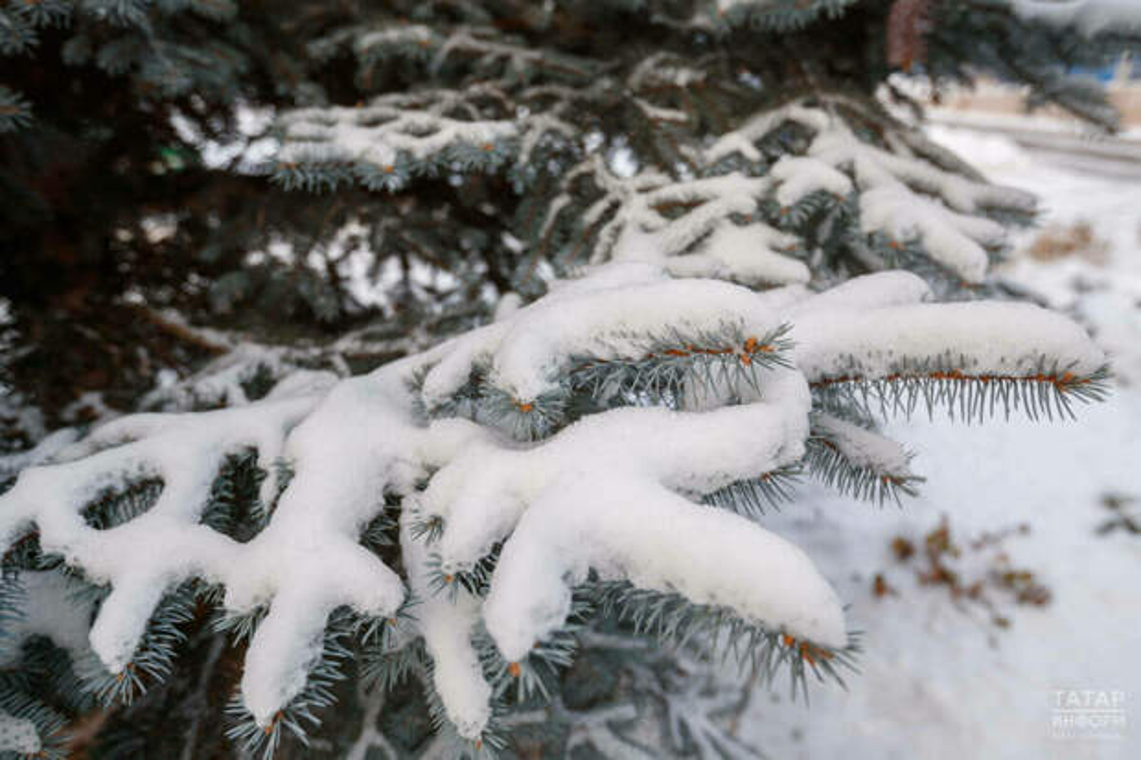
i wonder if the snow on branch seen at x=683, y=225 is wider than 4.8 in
No.
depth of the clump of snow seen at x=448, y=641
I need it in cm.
Estimated at 36.1 cm.
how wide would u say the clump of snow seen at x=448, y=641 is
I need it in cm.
It's about 2.7 cm across.
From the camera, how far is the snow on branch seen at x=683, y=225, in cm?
Estimated at 49.1 cm.
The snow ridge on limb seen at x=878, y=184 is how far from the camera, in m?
Looks like 0.483 m.
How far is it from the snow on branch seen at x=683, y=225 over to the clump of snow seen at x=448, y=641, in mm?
roughly 320 mm
